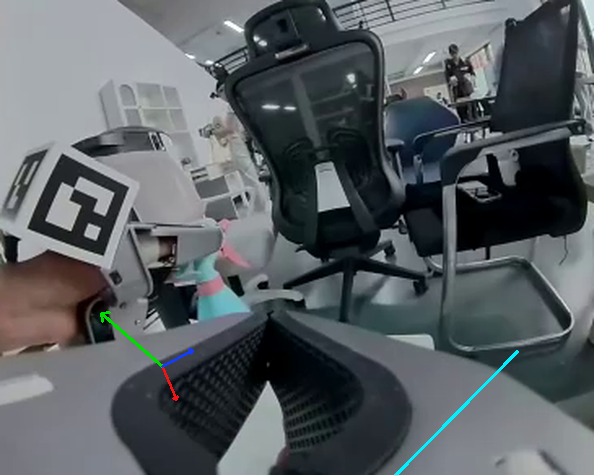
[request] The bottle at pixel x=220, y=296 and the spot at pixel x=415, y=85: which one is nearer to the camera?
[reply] the bottle at pixel x=220, y=296
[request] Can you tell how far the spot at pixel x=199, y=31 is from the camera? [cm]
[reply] 440cm
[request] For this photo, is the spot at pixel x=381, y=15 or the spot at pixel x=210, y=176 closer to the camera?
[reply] the spot at pixel x=210, y=176
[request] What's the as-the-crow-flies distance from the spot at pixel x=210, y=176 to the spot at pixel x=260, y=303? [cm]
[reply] 184cm
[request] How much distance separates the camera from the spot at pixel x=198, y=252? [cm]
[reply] 23cm
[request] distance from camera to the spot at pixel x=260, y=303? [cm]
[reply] 109cm
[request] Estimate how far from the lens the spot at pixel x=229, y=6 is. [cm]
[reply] 395cm
